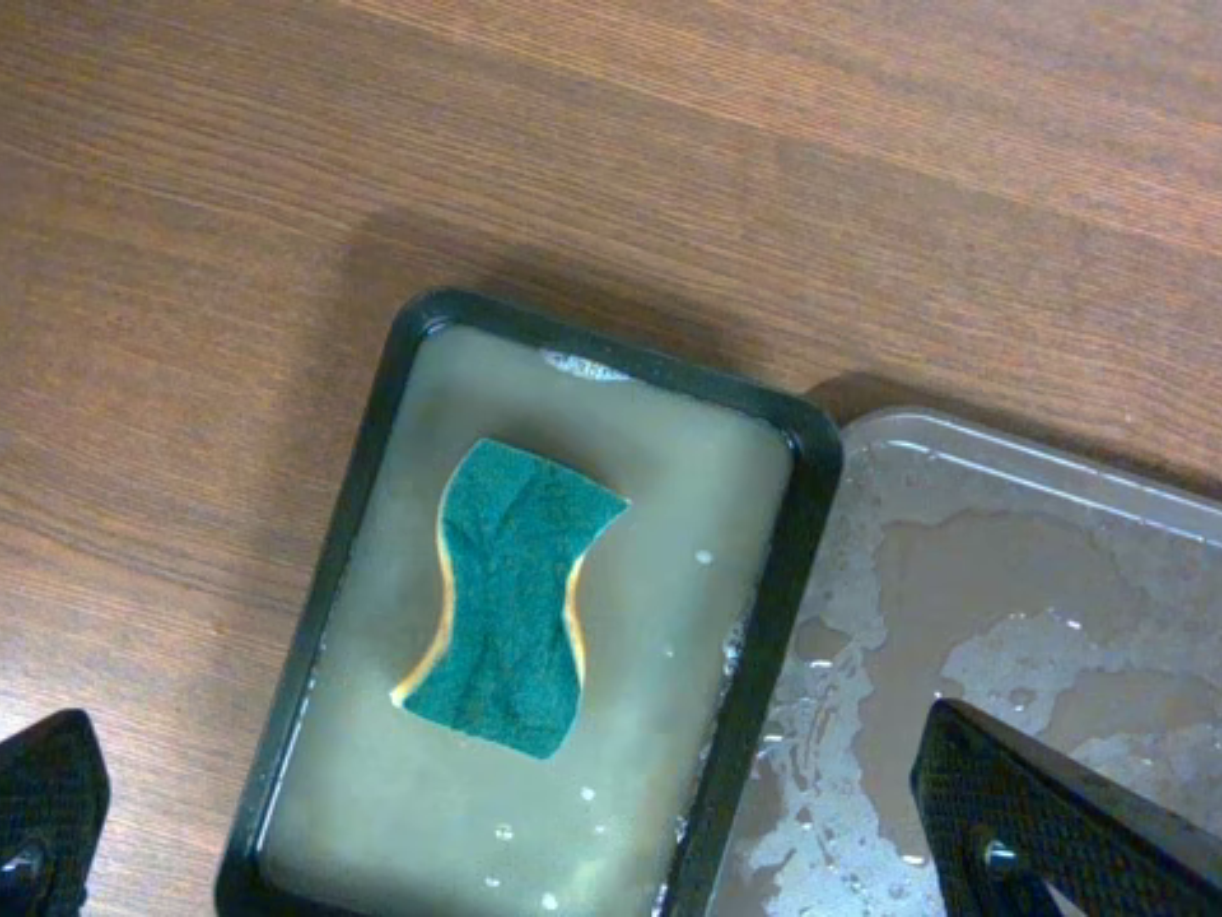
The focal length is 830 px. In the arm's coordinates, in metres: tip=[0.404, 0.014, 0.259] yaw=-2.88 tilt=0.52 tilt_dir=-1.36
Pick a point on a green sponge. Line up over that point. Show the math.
Green sponge: at (495, 683)
Spot straight below the gripper: (495, 582)
Offset right in the picture ≈ 0.001 m
Offset up in the picture ≈ -0.040 m
Picture right, in the arm's axes = (cos(yaw), sin(yaw)) = (cos(-2.88), sin(-2.88)) = (-0.966, -0.259)
Picture up, in the arm's axes = (-sin(yaw), cos(yaw)) = (0.259, -0.966)
Move = offset right · picture right + offset up · picture up = 0.001 · (-0.966, -0.259) + (-0.040) · (0.259, -0.966) = (-0.011, 0.038) m
Target = tip + move = (0.404, 0.014) + (-0.011, 0.038) = (0.393, 0.052) m
Distance to move = √((-0.011)² + 0.038²) = 0.040 m
Already lined up (within 0.02 m)? 0.040 ≥ 0.02, so no
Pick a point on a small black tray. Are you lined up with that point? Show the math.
Small black tray: at (449, 306)
Spot straight below the gripper: (495, 582)
Offset right in the picture ≈ -0.021 m
Offset up in the picture ≈ 0.116 m
Picture right, in the arm's axes = (cos(yaw), sin(yaw)) = (cos(-2.88), sin(-2.88)) = (-0.966, -0.259)
Picture up, in the arm's axes = (-sin(yaw), cos(yaw)) = (0.259, -0.966)
Move = offset right · picture right + offset up · picture up = -0.021 · (-0.966, -0.259) + 0.116 · (0.259, -0.966) = (0.050, -0.107) m
Target = tip + move = (0.404, 0.014) + (0.050, -0.107) = (0.454, -0.093) m
Distance to move = √(0.050² + (-0.107)²) = 0.118 m
Lined up (within 0.02 m)? 0.118 ≥ 0.02, so no
